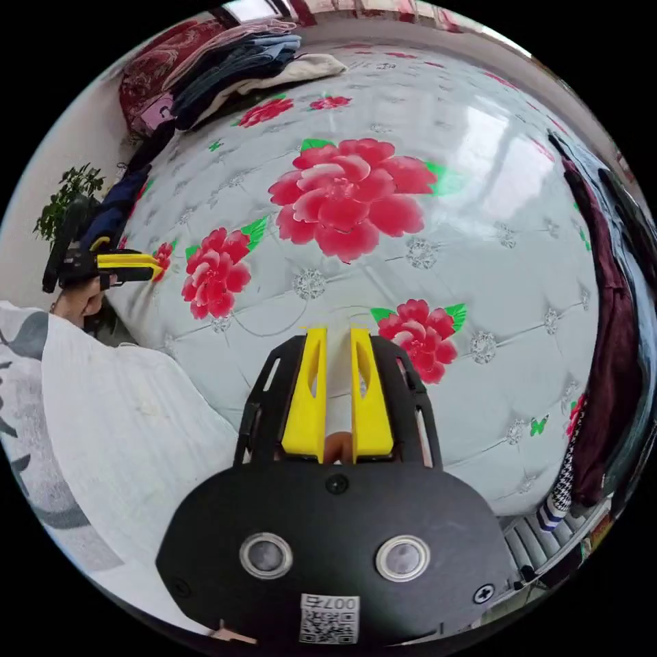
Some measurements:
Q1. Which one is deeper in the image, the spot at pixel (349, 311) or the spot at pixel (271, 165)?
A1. the spot at pixel (271, 165)

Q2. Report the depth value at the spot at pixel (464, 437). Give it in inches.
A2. 6.9 in

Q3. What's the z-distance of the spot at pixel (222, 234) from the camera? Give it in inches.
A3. 10.1 in

